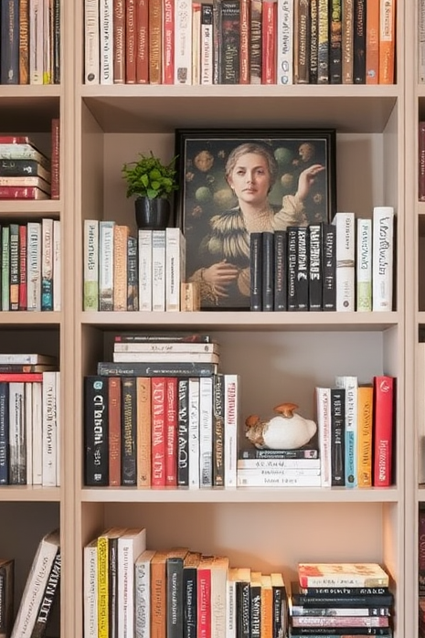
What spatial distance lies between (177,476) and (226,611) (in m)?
0.35

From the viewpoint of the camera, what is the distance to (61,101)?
2215 millimetres

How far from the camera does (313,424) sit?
86.9 inches

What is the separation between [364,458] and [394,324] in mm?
324

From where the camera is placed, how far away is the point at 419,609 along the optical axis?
7.07ft

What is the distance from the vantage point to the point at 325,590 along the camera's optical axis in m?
2.15

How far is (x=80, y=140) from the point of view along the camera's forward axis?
2.21 metres

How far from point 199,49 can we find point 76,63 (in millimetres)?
294

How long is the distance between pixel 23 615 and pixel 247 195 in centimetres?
120

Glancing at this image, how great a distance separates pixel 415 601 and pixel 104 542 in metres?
0.75

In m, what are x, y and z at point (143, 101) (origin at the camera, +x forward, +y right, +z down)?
(2.27, -0.16, -0.52)

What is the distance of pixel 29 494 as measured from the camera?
6.99 ft

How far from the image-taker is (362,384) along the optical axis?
2.38 m

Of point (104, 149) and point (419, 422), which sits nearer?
point (419, 422)

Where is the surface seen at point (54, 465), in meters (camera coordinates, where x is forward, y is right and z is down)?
(2.17, -0.37, 0.35)

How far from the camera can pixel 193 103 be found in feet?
7.46

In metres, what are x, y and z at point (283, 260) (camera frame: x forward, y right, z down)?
(2.20, 0.17, -0.14)

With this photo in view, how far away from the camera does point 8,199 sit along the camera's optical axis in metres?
2.22

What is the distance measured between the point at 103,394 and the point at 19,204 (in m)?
0.48
